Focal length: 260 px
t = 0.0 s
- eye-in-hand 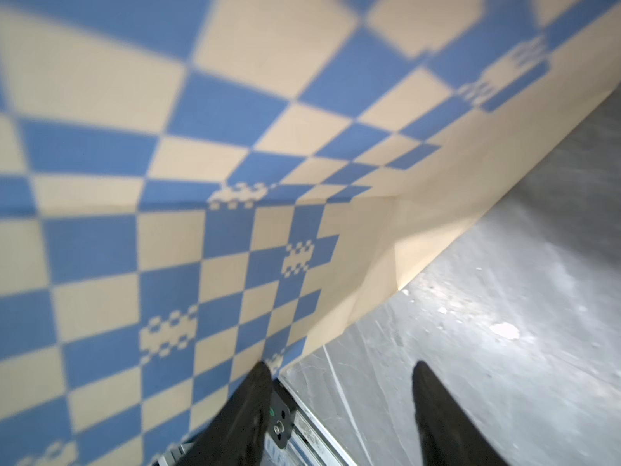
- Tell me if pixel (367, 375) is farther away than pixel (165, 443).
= yes
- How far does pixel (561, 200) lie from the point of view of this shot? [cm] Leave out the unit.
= 11.5
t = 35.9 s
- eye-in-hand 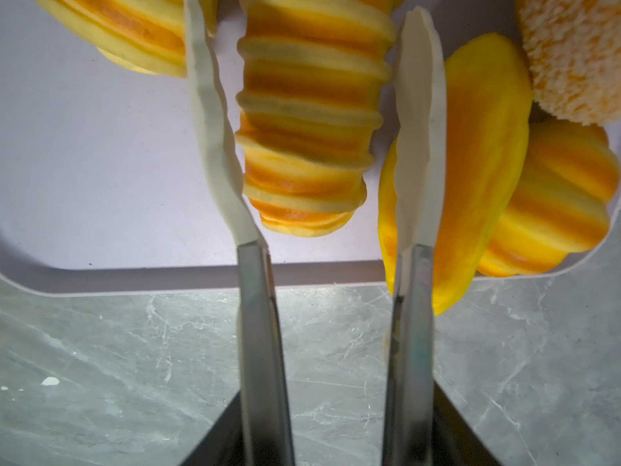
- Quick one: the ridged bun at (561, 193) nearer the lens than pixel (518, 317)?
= yes
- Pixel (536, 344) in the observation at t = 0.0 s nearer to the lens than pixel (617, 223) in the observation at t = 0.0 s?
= no
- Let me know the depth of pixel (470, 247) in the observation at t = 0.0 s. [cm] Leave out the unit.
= 14.9
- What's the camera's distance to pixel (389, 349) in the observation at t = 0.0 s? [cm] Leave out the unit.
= 20.4
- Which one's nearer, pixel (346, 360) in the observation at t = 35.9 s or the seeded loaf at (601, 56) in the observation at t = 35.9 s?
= seeded loaf at (601, 56) in the observation at t = 35.9 s
